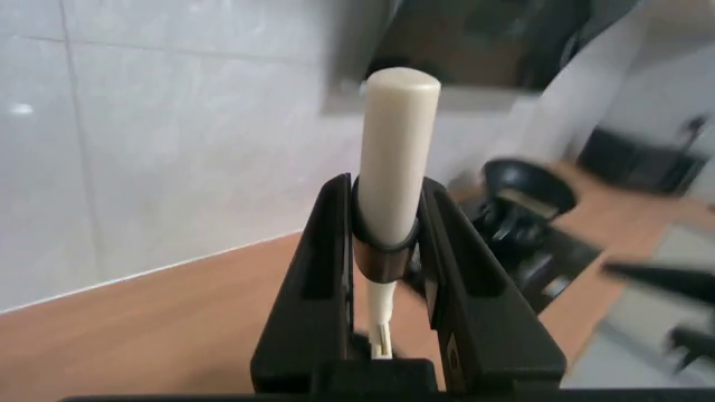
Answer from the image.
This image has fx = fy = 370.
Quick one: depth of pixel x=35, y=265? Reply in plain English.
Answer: The camera sees pixel x=35, y=265 at a depth of 55.4 cm.
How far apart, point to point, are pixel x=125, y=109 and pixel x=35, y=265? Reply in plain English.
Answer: Between pixel x=125, y=109 and pixel x=35, y=265, the distance is 28.4 cm.
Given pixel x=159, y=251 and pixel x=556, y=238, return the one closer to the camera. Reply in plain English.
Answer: Between pixel x=556, y=238 and pixel x=159, y=251, the nearer to the camera turns out to be pixel x=159, y=251.
